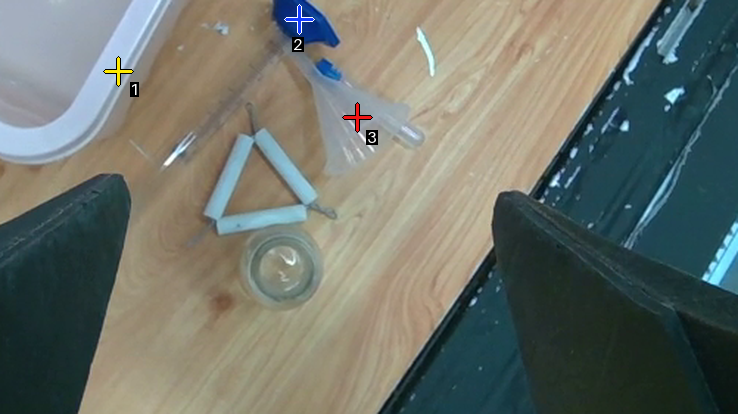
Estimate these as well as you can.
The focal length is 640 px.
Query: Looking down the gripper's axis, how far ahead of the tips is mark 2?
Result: 20.4 centimetres.
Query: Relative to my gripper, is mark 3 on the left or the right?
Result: Right.
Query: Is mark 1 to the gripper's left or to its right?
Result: Left.
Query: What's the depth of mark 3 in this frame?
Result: 41.2 centimetres.
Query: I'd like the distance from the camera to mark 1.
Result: 25.6 centimetres.
